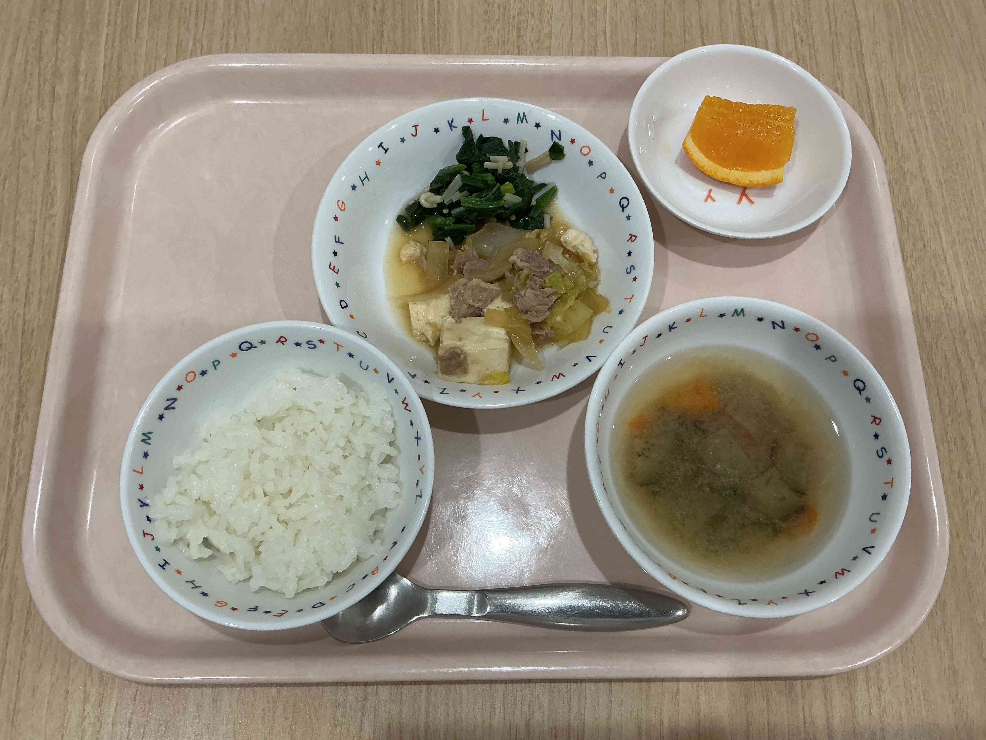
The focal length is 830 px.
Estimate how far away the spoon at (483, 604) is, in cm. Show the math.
Edges: (321, 622), (686, 604)
Real span across the line of sight ≈ 14.4 cm
Apparent span = √((686 - 321)² + (622 - 604)²) = 365 px
Distance = focal length · real span / apparent span = 830 · 14.4 / 365 = 32.7 cm
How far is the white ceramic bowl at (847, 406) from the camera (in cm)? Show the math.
Edges: (583, 451), (910, 451)
Real span across the line of sight ≈ 13.0 cm
Apparent span = 910 - 583 = 327 px
Distance = focal length · real span / apparent span = 830 · 13.0 / 327 = 33.0 cm
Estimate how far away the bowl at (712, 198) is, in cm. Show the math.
Edges: (628, 141), (851, 141)
Real span across the line of sight ≈ 10.4 cm
Apparent span = 851 - 628 = 223 px
Distance = focal length · real span / apparent span = 830 · 10.4 / 223 = 38.7 cm
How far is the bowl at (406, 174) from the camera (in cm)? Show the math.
Edges: (311, 253), (652, 253)
Real span across the line of sight ≈ 15.1 cm
Apparent span = 652 - 311 = 341 px
Distance = focal length · real span / apparent span = 830 · 15.1 / 341 = 36.8 cm
